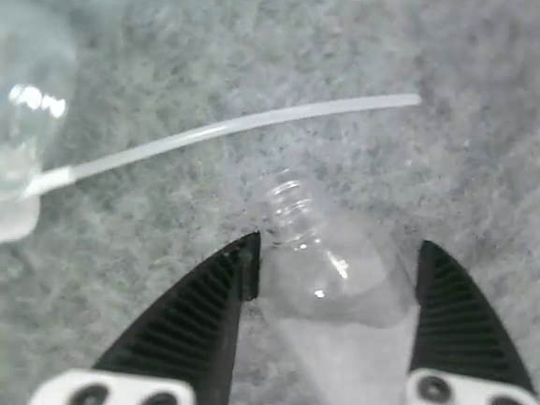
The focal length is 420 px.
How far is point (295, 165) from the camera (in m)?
0.126
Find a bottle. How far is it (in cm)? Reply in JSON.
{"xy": [313, 238], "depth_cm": 12.8}
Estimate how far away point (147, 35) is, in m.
0.105
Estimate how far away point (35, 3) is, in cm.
9.9
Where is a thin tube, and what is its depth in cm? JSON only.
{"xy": [59, 178], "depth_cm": 11.5}
